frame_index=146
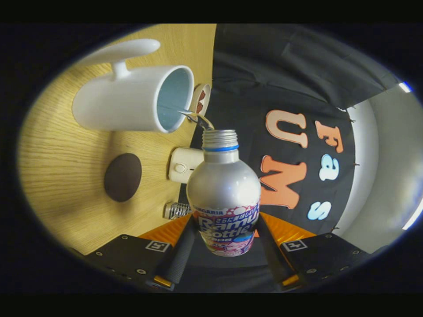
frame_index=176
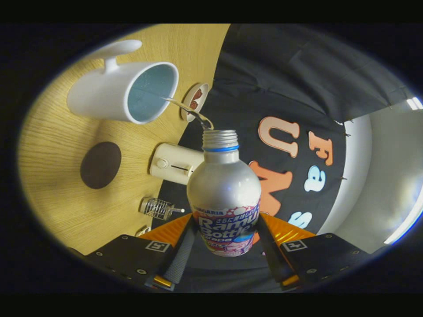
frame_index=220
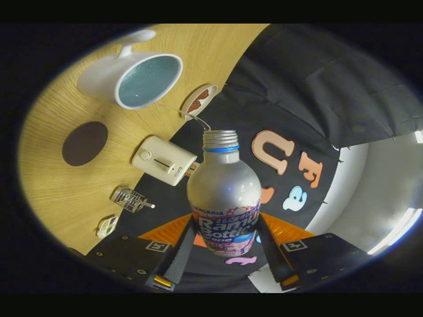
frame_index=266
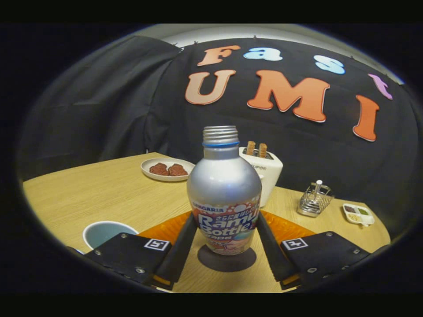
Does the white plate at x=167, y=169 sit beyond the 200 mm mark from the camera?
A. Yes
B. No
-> A. Yes
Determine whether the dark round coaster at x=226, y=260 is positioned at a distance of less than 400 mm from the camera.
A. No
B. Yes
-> B. Yes
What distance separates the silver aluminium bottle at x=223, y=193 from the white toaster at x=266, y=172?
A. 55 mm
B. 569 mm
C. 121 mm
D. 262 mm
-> D. 262 mm
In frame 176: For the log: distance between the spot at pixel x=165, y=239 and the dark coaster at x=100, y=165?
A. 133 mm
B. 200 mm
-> B. 200 mm
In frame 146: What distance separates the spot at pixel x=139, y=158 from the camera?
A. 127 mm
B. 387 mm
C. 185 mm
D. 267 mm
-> D. 267 mm
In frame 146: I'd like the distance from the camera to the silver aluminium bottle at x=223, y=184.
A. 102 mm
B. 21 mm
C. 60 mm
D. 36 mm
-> A. 102 mm
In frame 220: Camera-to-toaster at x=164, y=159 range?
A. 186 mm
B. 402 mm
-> B. 402 mm
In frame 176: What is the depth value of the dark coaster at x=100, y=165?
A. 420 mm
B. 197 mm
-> B. 197 mm
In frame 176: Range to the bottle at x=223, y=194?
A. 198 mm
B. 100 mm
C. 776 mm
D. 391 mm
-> B. 100 mm
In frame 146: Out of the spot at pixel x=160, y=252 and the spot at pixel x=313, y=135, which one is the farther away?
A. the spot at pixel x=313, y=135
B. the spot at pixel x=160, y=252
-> A. the spot at pixel x=313, y=135
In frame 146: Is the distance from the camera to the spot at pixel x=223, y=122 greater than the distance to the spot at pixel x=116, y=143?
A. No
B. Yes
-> B. Yes
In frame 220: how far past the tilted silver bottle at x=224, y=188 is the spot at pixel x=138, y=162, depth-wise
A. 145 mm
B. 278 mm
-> B. 278 mm
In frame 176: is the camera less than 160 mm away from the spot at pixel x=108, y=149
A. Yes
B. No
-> B. No
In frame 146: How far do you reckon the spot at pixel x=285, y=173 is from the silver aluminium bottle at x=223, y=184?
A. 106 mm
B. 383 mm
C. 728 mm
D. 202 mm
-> C. 728 mm
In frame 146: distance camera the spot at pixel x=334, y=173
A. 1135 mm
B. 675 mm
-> B. 675 mm
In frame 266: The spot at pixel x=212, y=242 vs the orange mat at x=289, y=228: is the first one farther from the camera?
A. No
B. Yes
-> B. Yes
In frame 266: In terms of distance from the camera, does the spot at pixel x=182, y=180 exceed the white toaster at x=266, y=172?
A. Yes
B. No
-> A. Yes
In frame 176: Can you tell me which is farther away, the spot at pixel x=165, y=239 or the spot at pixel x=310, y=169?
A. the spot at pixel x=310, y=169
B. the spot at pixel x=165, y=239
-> A. the spot at pixel x=310, y=169
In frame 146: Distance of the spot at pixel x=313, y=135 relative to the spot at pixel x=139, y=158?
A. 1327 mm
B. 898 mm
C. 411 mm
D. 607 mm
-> B. 898 mm
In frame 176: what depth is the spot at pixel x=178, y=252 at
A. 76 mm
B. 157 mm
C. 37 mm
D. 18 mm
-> A. 76 mm
